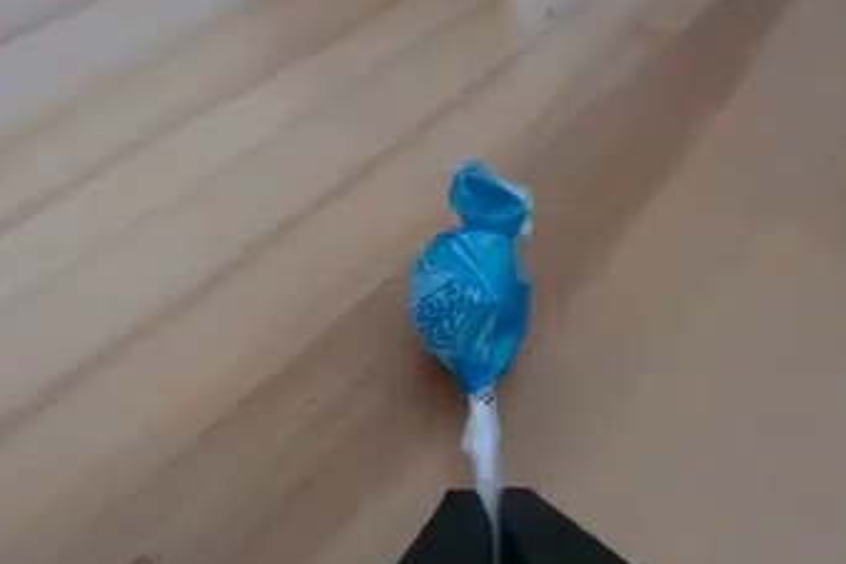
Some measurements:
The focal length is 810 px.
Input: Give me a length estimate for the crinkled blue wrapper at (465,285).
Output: Approx. 1.4 inches
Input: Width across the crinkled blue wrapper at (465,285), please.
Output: Approx. 0.6 inches
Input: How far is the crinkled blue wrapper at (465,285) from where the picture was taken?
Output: Approx. 4.5 inches
